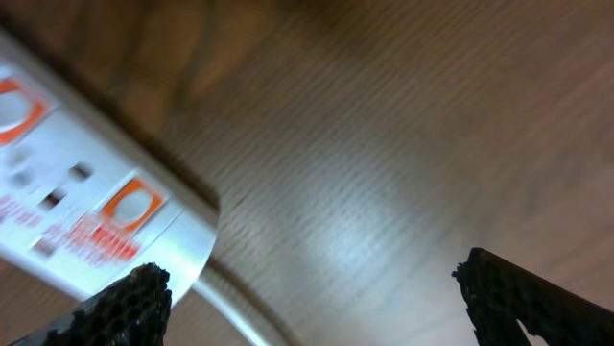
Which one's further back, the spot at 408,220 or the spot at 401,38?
spot at 408,220

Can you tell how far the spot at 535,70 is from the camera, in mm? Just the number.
157

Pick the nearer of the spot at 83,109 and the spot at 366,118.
spot at 83,109

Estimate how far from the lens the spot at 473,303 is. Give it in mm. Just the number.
80

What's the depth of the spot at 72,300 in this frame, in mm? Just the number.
173

